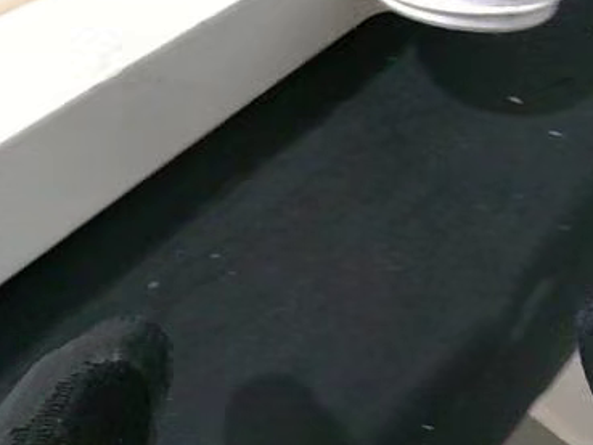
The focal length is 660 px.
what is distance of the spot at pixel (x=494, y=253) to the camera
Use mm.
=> 170 millimeters
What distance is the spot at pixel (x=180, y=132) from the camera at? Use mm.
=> 167 millimeters
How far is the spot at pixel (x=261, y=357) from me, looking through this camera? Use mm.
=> 149 millimeters
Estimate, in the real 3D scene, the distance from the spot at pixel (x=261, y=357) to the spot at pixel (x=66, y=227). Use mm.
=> 54 millimeters
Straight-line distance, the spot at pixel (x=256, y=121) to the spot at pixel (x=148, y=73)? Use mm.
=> 55 millimeters
